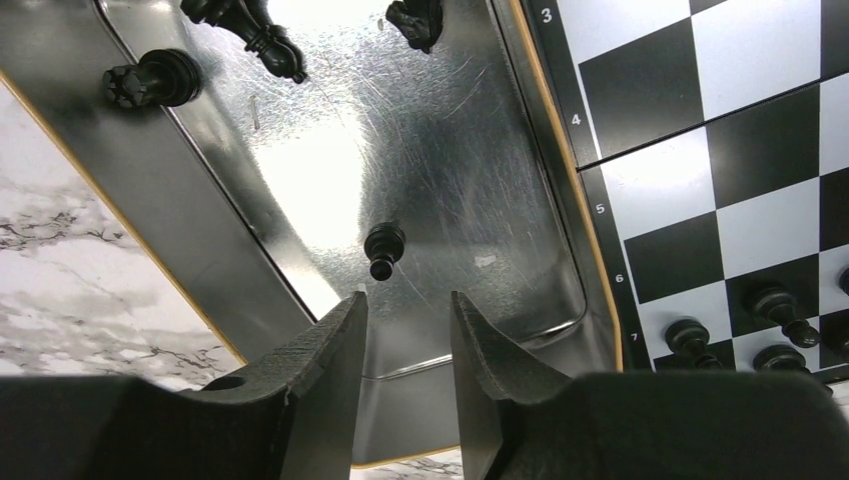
Input: Is the tool tip left of the black pawn at (688, 337)?
Output: yep
Input: what is distance of the black pawn at (688, 337) to the camera
Give it in cm. Roughly is fine. Leave out the unit.
Output: 17
